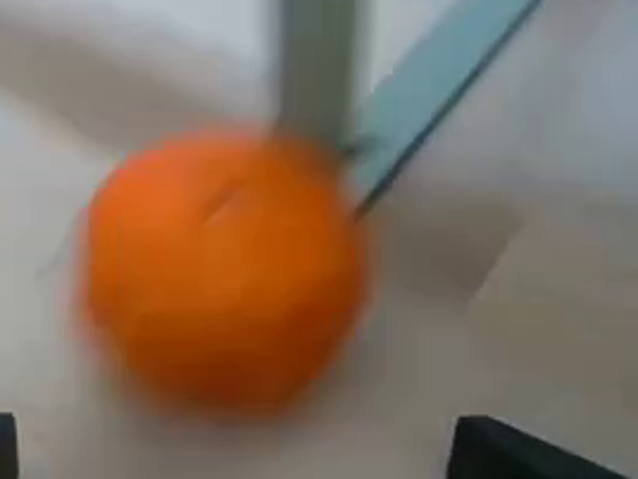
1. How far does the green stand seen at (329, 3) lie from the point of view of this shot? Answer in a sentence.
I'd estimate 11.5 centimetres.
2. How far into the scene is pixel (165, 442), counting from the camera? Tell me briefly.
11.1 centimetres.
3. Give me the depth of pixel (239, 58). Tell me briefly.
Estimated at 17.7 centimetres.
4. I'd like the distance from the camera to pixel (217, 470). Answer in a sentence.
It's 10.8 centimetres away.
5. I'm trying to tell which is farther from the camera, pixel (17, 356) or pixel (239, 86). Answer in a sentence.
Pixel (239, 86) is farther.
